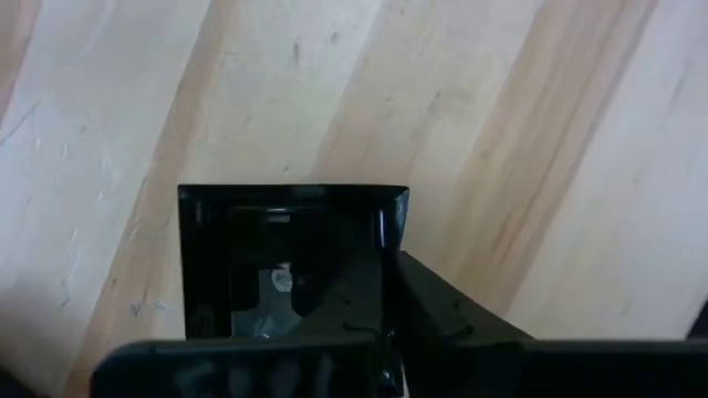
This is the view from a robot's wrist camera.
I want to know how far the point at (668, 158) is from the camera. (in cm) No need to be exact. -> Around 13 cm.
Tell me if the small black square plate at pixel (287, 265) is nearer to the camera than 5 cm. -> No.
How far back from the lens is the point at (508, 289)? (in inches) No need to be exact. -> Around 5 in.
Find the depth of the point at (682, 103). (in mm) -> Around 124 mm.
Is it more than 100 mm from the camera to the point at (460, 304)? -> No.
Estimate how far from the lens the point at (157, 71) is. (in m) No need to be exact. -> Around 0.12 m.
